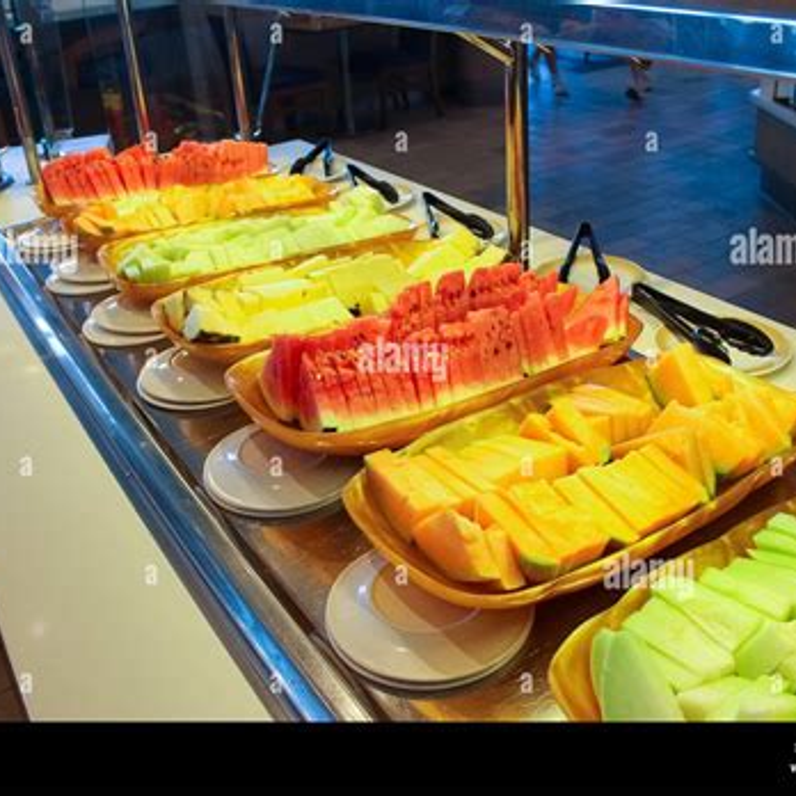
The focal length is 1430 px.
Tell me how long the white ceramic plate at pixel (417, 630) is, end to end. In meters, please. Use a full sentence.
Along its longest axis, the white ceramic plate at pixel (417, 630) measures 0.17 metres.
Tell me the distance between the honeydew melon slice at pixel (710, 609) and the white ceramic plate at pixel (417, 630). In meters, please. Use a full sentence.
Measured point to point, the honeydew melon slice at pixel (710, 609) and the white ceramic plate at pixel (417, 630) are 0.26 metres apart.
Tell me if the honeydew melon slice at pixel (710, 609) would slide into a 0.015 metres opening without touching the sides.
No
